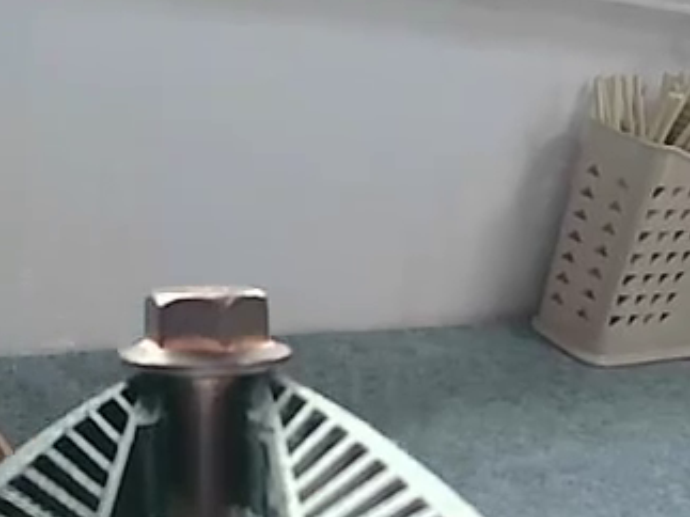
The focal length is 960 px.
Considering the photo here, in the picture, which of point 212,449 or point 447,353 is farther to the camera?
point 447,353

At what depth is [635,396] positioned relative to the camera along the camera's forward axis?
66.3cm

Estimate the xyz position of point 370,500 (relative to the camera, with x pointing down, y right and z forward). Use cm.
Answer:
(2.4, 0.2, 9.7)

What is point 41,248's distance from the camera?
1.638ft

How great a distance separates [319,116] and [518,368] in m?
0.23

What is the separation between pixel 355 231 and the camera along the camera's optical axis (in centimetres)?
61.0

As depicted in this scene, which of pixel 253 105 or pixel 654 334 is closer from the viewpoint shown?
pixel 253 105

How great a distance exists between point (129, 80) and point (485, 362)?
313 mm

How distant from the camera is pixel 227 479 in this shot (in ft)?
0.37

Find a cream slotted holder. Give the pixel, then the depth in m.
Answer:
(661, 240), 0.668 m

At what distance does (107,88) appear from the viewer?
1.574 ft

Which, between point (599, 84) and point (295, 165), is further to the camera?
point (599, 84)

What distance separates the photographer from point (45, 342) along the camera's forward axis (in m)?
0.53

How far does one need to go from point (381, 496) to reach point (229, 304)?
28mm

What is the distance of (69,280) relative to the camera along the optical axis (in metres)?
0.52

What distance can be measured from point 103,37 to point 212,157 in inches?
3.72

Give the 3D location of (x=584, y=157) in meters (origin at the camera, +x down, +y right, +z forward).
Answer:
(-0.069, 0.161, 0.676)

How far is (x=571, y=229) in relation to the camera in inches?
27.17
